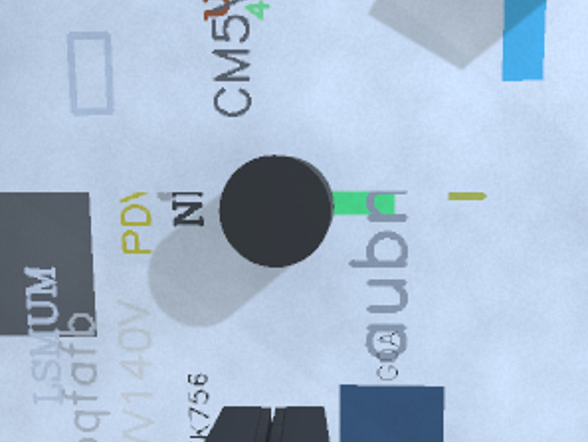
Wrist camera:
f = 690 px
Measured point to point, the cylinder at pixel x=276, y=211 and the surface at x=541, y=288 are 7.6 cm apart.
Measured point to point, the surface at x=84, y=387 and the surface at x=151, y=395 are 2.0 cm apart.
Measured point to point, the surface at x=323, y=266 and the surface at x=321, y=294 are 0.8 cm apart.
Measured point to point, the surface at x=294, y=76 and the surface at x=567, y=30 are 7.1 cm apart.
